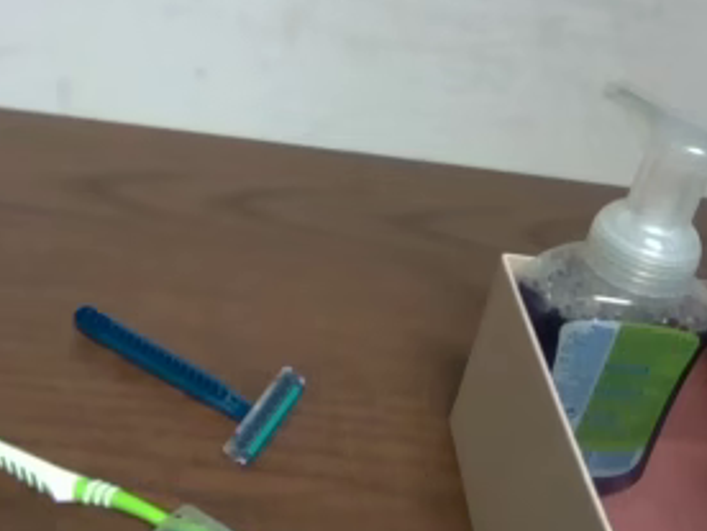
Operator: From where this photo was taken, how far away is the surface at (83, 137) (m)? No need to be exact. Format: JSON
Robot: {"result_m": 0.57}
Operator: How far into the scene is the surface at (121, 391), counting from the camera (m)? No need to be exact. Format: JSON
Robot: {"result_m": 0.37}
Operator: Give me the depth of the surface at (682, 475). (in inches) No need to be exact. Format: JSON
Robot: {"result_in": 15}
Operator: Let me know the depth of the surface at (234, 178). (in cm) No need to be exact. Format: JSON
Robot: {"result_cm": 56}
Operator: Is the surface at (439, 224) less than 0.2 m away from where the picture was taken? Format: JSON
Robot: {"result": false}
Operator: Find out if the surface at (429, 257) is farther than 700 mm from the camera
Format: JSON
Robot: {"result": false}
